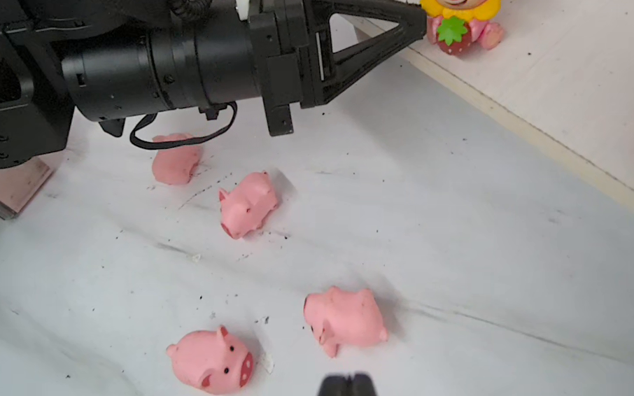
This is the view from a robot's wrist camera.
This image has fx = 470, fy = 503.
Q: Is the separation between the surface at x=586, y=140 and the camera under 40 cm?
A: Yes.
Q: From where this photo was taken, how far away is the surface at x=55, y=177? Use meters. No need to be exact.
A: That's 0.46 m.
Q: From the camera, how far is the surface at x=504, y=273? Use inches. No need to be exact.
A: 11 in or so.
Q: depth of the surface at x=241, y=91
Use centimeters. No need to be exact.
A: Looks like 27 cm.
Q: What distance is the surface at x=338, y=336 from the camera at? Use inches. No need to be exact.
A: It's about 11 in away.
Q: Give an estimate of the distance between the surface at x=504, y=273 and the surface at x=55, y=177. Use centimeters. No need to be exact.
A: Around 40 cm, point to point.
